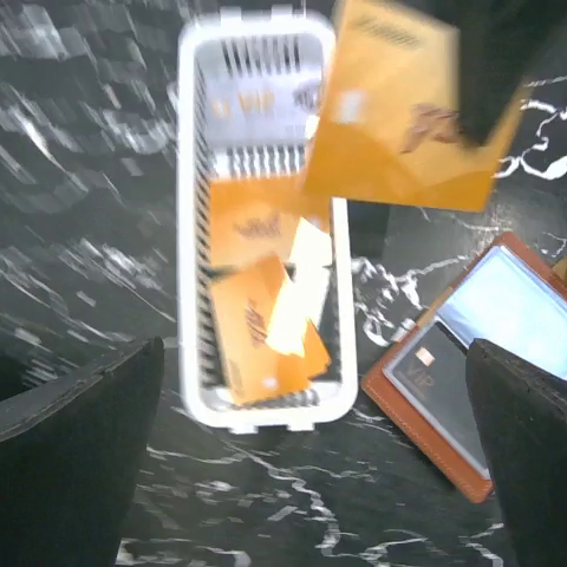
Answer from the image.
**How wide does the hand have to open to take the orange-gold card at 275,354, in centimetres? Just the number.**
5.4

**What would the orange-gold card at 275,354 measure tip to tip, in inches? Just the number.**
3.1

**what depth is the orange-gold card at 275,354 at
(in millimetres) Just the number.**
302

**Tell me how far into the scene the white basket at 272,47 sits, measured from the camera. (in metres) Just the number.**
0.314

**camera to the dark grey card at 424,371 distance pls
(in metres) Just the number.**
0.305

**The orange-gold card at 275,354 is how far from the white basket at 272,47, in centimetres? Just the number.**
18.8

